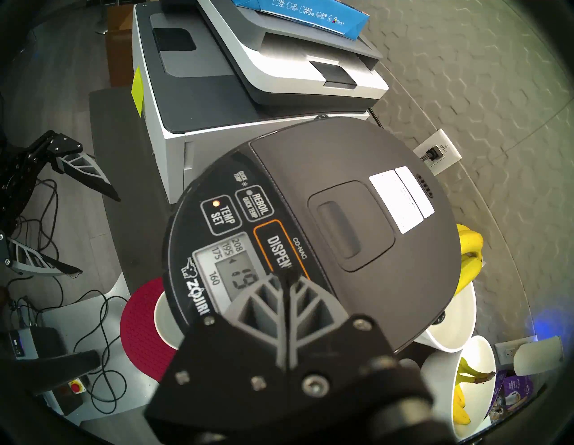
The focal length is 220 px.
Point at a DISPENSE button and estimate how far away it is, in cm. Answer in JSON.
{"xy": [276, 246], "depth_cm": 12.8}
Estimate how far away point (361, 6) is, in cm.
43.4
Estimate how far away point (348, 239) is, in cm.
14.5
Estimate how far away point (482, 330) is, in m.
0.428
